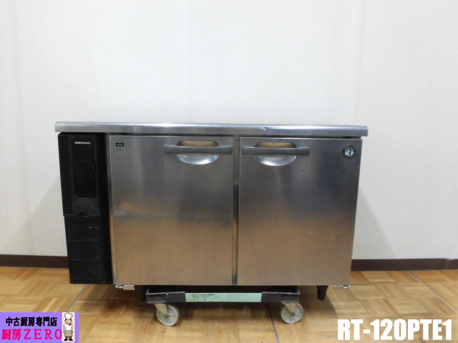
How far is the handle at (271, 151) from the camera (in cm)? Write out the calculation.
Opposite edges: (241, 150), (310, 152)
Actual span ~ 26.3 cm
Apparent span = sqrt((310 - 241)**2 + (152 - 150)**2) = 69 px
Focal length ~ 320 px
Depth = focal length * actual span / apparent span = 320 * 26.3 / 69 = 122.0 cm
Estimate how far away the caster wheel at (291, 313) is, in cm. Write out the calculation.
Opposite edges: (280, 313), (303, 313)
Actual span ~ 9.7 cm
Apparent span = 303 - 280 = 23 px
Depth = focal length * actual span / apparent span = 320 * 9.7 / 23 = 135.0 cm
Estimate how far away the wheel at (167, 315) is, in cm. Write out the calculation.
Opposite edges: (155, 315), (179, 315)
Actual span ~ 9.9 cm
Apparent span = 179 - 155 = 24 px
Depth = focal length * actual span / apparent span = 320 * 9.9 / 24 = 132.0 cm
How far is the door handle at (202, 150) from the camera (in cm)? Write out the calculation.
Opposite edges: (163, 149), (232, 150)
Actual span ~ 26.3 cm
Apparent span = sqrt((232 - 163)**2 + (150 - 149)**2) = 69 px
Depth = focal length * actual span / apparent span = 320 * 26.3 / 69 = 122.0 cm
